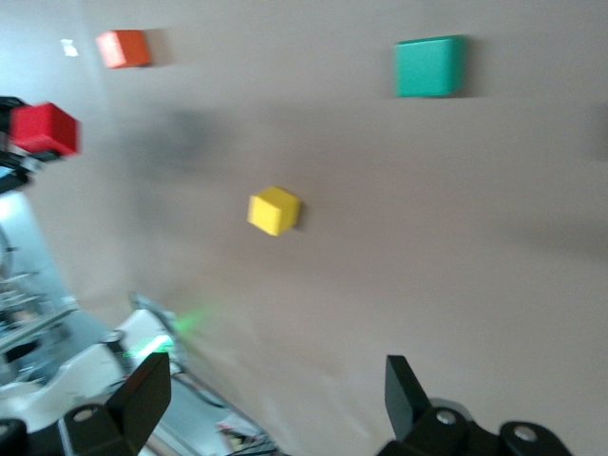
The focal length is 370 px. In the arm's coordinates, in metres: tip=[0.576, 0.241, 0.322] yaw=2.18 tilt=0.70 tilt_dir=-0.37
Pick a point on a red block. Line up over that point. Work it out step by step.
Red block: pixel (43, 128)
Going straight down, the gripper lands at: (462, 168)
Error right in the picture ≈ -0.435 m
Error up in the picture ≈ 0.037 m
Picture right, in the arm's axes = (cos(yaw), sin(yaw)) = (cos(2.18), sin(2.18)) = (-0.572, 0.820)
Picture up, in the arm's axes = (-sin(yaw), cos(yaw)) = (-0.820, -0.572)
Move = error right · picture right + error up · picture up = -0.435 · (-0.572, 0.820) + 0.037 · (-0.820, -0.572) = (0.218, -0.378) m
Goal = tip + move = (0.576, 0.241) + (0.218, -0.378) = (0.794, -0.137) m
Distance to move = √(0.218² + (-0.378)²) = 0.436 m
Lined up before moving (within 0.02 m)? 0.436 ≥ 0.02, so no
